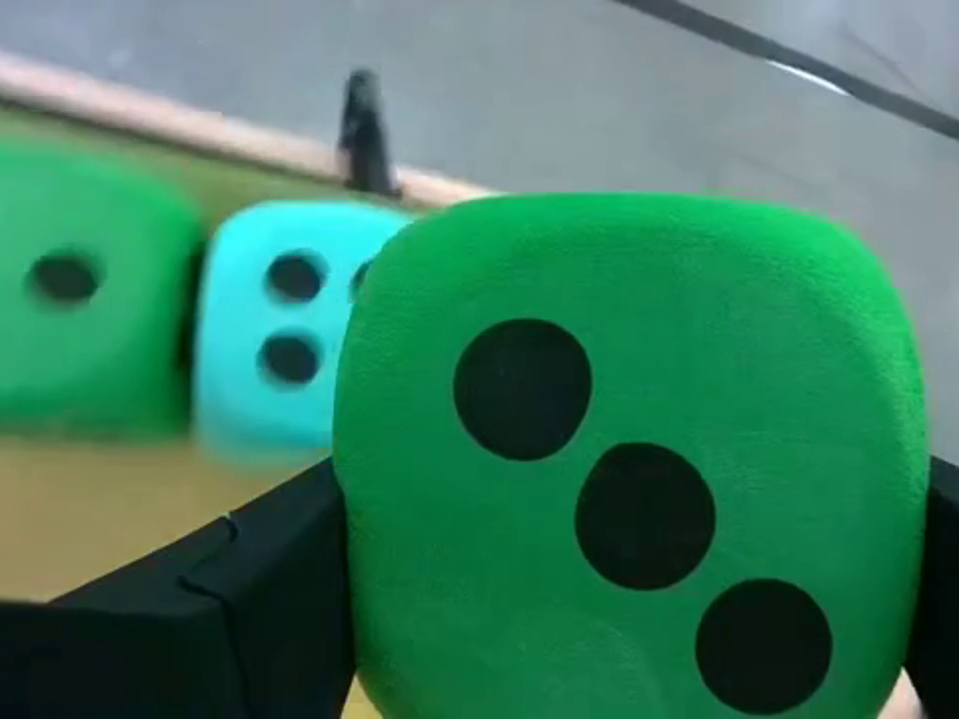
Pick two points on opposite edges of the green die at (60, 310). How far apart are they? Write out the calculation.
Actual size ~ 8.0 cm
Opposite edges: (54, 430), (70, 155)
Size in pixels = sqrt((70 - 54)**2 + (430 - 155)**2) = 275 px
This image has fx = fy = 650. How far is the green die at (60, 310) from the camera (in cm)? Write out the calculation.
Depth = focal length * actual size / size in pixels = 650 * 8.0 / 275 = 18.9 cm
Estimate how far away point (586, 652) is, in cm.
8.0
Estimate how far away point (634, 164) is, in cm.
141.9
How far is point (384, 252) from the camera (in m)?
0.09
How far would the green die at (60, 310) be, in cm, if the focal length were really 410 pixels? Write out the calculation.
Depth = focal length * actual size / size in pixels = 410 * 8.0 / 275 = 11.9 cm
